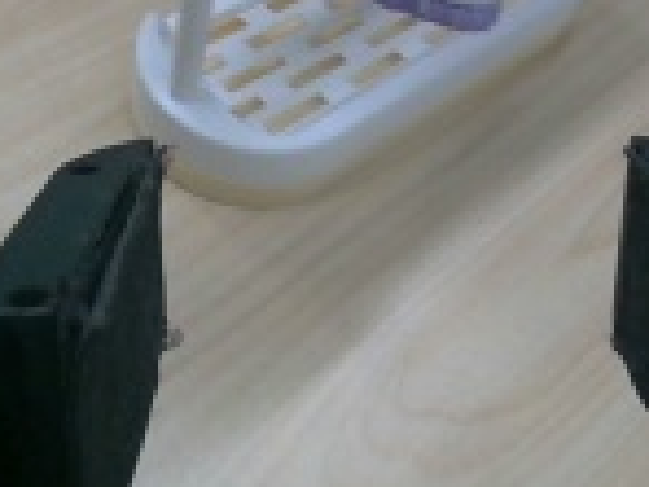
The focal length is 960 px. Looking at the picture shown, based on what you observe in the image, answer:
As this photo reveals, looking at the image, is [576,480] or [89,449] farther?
[576,480]

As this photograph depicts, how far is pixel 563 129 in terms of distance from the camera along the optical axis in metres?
0.291

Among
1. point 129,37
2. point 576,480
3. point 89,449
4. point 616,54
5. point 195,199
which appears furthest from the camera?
point 616,54

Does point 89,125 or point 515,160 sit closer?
point 89,125

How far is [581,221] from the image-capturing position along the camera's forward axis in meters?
0.272

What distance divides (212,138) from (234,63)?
0.041 m

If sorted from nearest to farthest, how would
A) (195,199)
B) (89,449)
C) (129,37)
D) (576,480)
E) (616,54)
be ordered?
(89,449), (576,480), (195,199), (129,37), (616,54)

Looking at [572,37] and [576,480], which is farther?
[572,37]

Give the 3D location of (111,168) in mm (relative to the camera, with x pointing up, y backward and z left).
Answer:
(7, -92, 21)

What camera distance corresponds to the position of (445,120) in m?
0.284

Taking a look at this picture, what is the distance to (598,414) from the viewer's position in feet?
0.783

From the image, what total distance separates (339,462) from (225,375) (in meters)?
0.033

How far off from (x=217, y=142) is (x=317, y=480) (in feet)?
0.271

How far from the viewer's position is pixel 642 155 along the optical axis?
96 millimetres

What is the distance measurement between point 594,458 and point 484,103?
0.112 meters

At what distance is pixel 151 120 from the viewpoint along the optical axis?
0.244 meters

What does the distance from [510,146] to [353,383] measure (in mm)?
94

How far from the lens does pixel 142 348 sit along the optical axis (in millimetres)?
87

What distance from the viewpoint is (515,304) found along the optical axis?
0.253m

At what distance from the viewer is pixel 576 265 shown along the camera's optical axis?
10.35 inches

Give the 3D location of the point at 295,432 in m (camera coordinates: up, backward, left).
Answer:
(-0.042, -0.222, 0.007)

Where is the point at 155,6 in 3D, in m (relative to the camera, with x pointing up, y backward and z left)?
(0.073, -0.289, 0.052)

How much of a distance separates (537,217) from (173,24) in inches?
4.59
